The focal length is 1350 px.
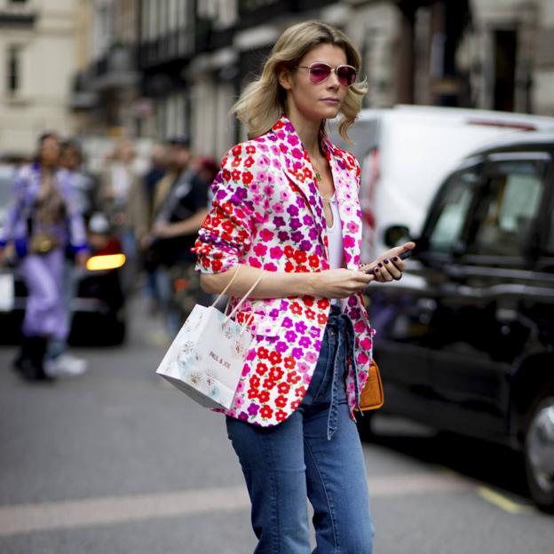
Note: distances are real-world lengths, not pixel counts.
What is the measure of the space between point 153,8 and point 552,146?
39703 millimetres

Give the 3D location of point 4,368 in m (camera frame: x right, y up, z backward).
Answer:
(-2.32, -0.78, -11.52)

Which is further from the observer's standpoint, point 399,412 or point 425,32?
point 425,32

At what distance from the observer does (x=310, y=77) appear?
11.9ft

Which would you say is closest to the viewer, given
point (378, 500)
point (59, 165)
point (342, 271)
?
point (342, 271)

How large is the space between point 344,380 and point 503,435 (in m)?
3.24

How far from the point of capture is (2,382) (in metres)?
10.7

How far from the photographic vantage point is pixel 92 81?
5450cm

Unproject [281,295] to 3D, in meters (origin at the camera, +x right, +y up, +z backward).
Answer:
(0.01, -0.05, -3.50)

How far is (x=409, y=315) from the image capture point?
7719mm

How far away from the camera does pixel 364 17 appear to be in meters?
23.4

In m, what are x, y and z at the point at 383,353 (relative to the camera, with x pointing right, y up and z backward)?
(0.63, -0.45, -7.93)

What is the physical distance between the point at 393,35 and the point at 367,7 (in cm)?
144

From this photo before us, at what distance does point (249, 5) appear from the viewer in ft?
106

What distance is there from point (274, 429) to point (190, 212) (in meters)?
7.79

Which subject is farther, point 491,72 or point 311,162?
point 491,72

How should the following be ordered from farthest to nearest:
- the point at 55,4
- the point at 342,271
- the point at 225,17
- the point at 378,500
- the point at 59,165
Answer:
1. the point at 55,4
2. the point at 225,17
3. the point at 59,165
4. the point at 378,500
5. the point at 342,271

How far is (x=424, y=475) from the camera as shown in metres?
7.31

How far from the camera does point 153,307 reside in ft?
56.6

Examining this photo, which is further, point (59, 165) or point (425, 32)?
point (425, 32)

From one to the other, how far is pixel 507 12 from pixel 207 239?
50.4 ft

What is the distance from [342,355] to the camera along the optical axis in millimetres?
3611

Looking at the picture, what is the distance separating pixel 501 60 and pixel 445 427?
482 inches
